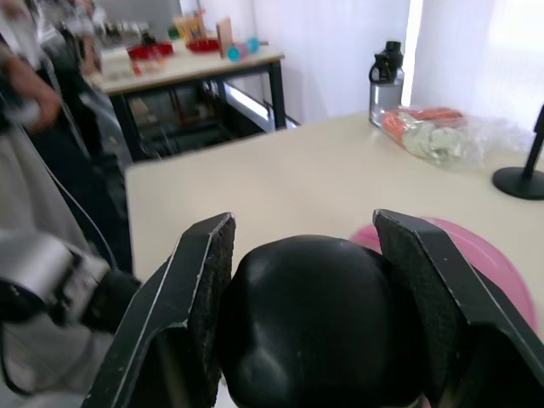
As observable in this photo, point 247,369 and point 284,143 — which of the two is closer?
point 247,369

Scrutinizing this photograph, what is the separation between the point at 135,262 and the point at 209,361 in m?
0.496

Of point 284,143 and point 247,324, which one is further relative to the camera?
point 284,143

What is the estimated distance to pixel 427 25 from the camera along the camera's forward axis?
0.843m

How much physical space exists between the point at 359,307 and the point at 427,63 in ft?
3.177

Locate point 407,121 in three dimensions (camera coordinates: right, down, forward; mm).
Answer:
(290, -169, 712)

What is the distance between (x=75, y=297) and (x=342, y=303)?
31.0cm

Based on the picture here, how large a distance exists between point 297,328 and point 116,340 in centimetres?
3.3

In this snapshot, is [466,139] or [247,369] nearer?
[247,369]

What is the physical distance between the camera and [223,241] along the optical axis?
0.275ft

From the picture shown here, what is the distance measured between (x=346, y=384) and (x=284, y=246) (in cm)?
3.3

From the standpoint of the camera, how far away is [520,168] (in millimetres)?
599

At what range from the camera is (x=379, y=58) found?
2.524 feet

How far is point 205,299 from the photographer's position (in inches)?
2.63

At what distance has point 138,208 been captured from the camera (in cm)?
65.3

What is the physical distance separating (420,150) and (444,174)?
0.073 metres

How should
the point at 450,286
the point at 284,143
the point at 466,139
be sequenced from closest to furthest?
the point at 450,286 → the point at 466,139 → the point at 284,143

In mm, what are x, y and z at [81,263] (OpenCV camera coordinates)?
(-183, 59, 318)

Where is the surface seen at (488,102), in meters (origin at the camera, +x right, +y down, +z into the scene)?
(0.486, -0.222, 0.742)

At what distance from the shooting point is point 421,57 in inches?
34.76

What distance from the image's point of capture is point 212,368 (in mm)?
69

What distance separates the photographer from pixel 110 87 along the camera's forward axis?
1.308 metres

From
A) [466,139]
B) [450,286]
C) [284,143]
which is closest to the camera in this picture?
[450,286]
